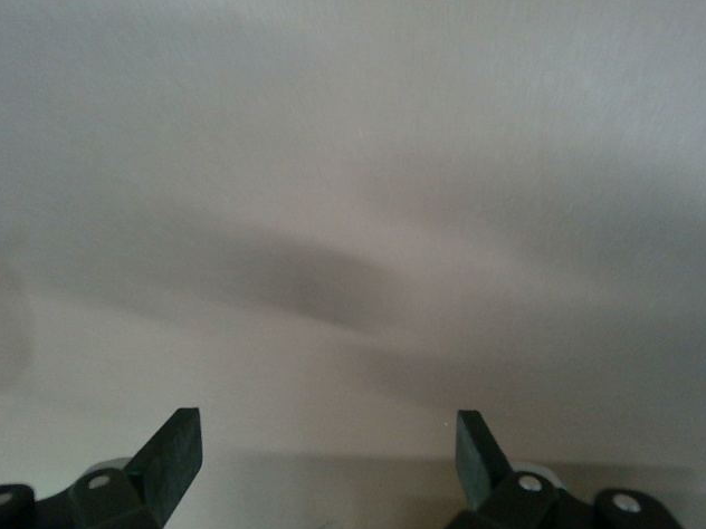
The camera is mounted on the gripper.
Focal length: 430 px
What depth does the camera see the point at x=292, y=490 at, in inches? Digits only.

11.0

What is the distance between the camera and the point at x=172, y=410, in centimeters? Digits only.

26.0

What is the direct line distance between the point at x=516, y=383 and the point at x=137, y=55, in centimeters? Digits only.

24.3

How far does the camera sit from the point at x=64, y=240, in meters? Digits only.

0.222

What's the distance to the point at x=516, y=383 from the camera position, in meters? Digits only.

0.234

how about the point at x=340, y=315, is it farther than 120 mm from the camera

yep

